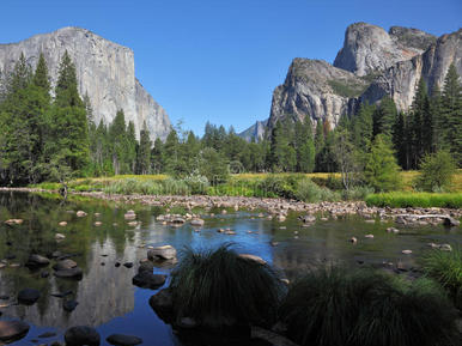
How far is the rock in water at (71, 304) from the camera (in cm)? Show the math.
Edge pixels: (62, 304), (78, 304)
Actual size ~ 31.5 cm
Size in the image = 78 - 62 = 16 px
Focal length ~ 310 px
Distance from the camera = focal length * actual size / size in the image = 310 * 31.5 / 16 = 610.3 cm
